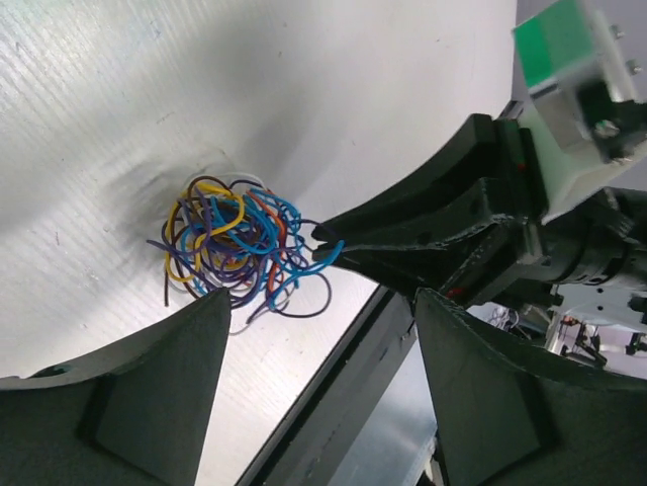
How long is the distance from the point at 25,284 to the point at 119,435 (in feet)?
0.437

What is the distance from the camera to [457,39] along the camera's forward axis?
41.0 centimetres

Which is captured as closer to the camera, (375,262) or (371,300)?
(375,262)

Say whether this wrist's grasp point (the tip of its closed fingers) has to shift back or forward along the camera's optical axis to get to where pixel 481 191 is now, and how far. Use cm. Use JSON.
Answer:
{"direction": "forward", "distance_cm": 2.6}

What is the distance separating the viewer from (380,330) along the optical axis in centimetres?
46.2

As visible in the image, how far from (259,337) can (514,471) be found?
241mm

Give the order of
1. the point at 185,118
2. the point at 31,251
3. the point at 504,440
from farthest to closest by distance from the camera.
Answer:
the point at 185,118 → the point at 31,251 → the point at 504,440

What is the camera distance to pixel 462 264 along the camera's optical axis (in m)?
0.208

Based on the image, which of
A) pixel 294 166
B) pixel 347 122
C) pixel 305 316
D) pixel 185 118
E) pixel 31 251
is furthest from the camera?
pixel 305 316

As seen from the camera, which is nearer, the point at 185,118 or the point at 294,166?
the point at 185,118

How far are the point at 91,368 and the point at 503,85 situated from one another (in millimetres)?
630

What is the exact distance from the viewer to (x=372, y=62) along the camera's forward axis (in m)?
0.309

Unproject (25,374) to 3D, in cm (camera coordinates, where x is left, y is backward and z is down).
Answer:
(13.5, -17.7, 5.6)

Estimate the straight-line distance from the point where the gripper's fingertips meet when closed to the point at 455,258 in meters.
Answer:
0.099

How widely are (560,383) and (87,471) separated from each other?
0.256 feet

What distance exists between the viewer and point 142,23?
173 mm

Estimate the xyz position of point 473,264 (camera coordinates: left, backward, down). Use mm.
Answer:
(-76, -203, 8)

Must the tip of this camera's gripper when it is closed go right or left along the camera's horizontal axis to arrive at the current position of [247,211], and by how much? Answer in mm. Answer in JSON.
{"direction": "left", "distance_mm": 38}

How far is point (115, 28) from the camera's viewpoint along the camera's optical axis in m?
0.166

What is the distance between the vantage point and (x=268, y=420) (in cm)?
34.1

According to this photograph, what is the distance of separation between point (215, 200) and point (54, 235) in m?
0.071

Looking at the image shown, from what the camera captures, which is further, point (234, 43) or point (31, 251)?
point (234, 43)

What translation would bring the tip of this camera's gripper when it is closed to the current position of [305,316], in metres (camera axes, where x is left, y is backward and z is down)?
(0.015, -0.188, 0.039)

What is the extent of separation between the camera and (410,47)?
0.346m

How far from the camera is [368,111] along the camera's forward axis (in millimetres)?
325

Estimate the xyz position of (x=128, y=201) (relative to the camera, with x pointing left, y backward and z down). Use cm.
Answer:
(9.5, -19.1, -2.3)

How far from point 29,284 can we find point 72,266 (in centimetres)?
1.7
